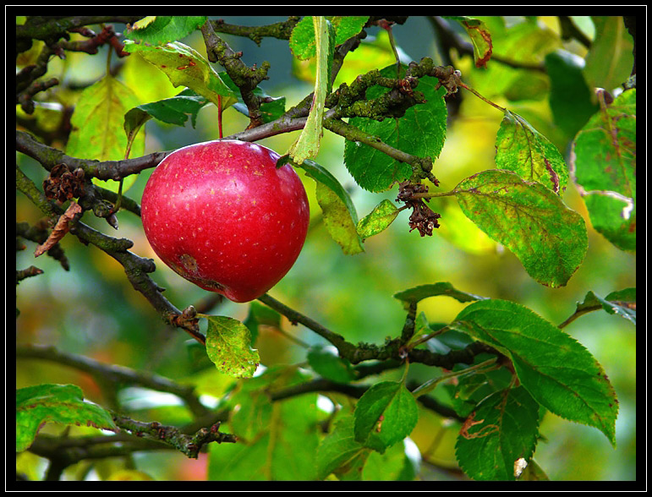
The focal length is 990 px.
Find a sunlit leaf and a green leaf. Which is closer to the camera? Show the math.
Sunlit leaf: pixel (610, 170), depth ~ 50.1 cm
Green leaf: pixel (545, 363), depth ~ 41.6 cm
Depths: 41.6 < 50.1
Closer: green leaf
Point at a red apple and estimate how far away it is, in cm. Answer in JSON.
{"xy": [226, 215], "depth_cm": 39.5}
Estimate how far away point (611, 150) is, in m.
0.503
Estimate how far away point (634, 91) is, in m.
0.507
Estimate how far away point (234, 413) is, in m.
0.568
